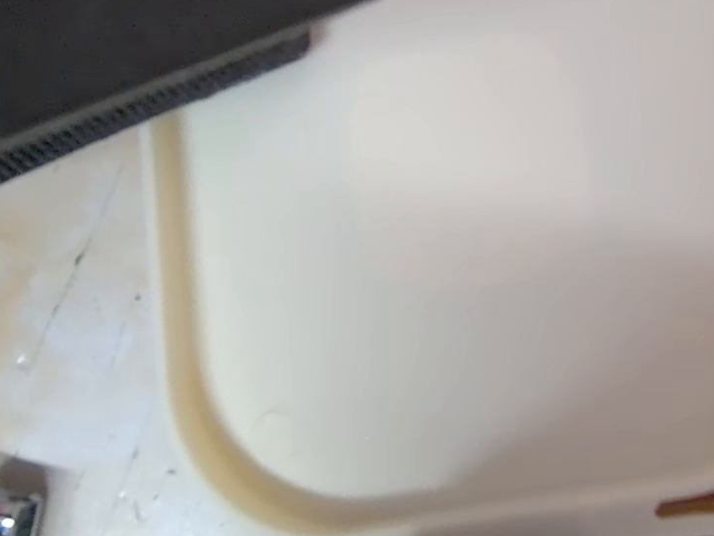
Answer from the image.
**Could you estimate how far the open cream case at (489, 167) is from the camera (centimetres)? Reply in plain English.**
The camera depth at the open cream case at (489, 167) is 11.7 cm.

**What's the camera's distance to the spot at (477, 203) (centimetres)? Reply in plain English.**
The distance between the lens and the spot at (477, 203) is 11.7 cm.

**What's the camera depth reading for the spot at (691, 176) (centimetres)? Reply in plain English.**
Relative to the camera, the spot at (691, 176) sits at a depth of 10.9 cm.

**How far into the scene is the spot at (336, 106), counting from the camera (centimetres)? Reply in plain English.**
Measured from the camera, the spot at (336, 106) is 12.4 cm away.

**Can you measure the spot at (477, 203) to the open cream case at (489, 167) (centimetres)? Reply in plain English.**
The actual distance between the spot at (477, 203) and the open cream case at (489, 167) is close to 0.6 cm.

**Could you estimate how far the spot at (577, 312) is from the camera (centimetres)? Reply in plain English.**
The image puts the spot at (577, 312) at a depth of 11.3 cm.

